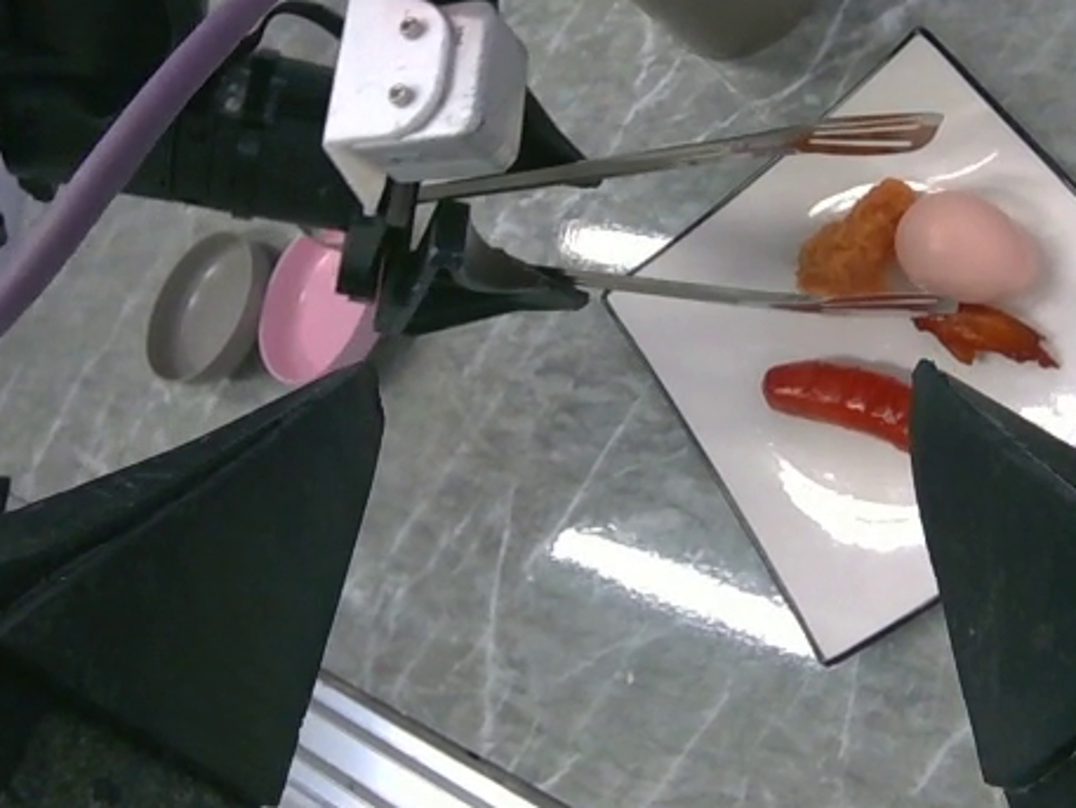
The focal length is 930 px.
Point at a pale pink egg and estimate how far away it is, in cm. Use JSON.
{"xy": [961, 250], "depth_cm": 39.3}
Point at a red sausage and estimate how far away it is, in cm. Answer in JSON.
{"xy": [839, 394], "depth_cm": 42.0}
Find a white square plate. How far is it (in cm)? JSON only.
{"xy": [825, 498], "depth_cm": 43.0}
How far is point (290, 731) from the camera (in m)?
0.115
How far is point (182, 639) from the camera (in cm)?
9.0
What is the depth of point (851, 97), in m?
0.459
